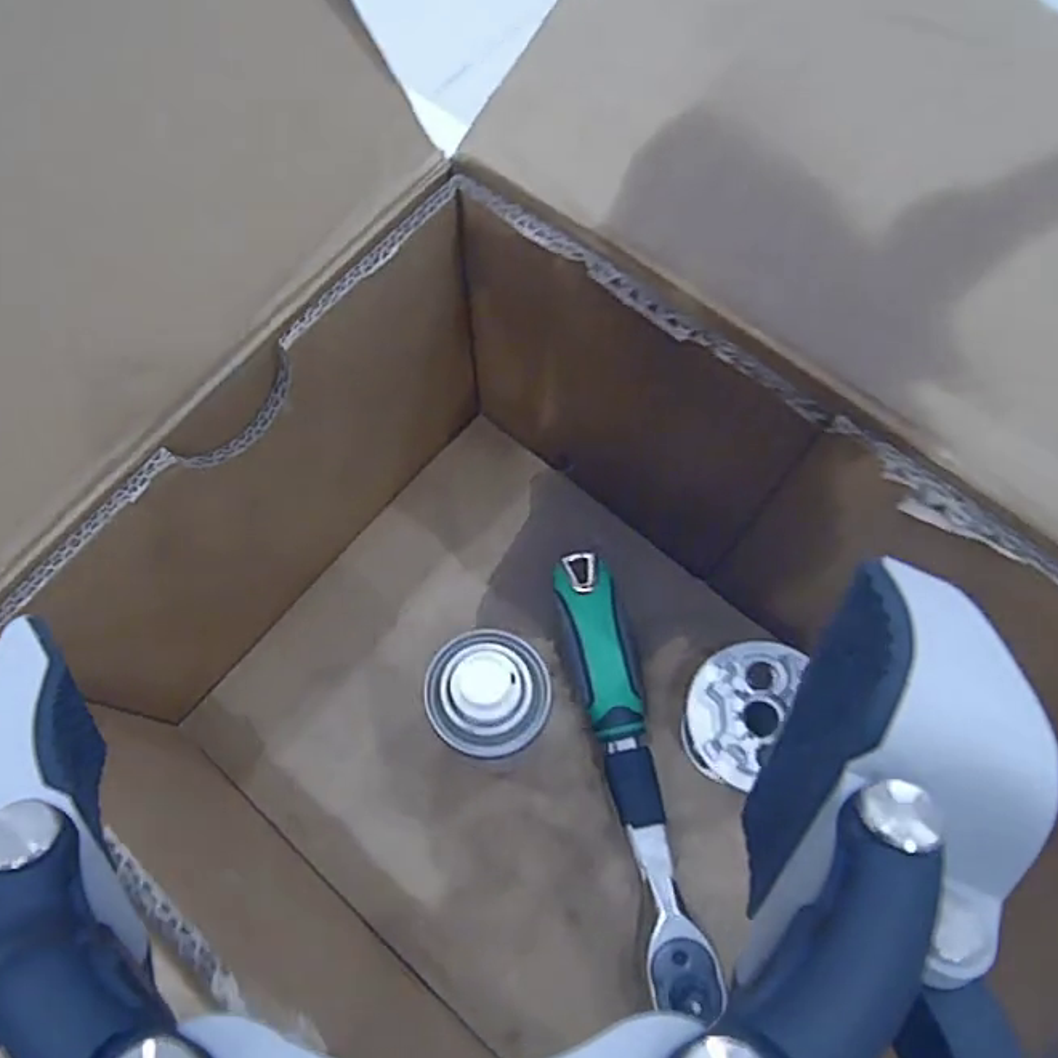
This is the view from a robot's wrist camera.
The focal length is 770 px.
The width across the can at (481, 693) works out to 5.6 cm.
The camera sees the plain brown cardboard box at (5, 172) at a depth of 19.9 cm.
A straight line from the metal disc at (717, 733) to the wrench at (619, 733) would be 4.7 cm long.
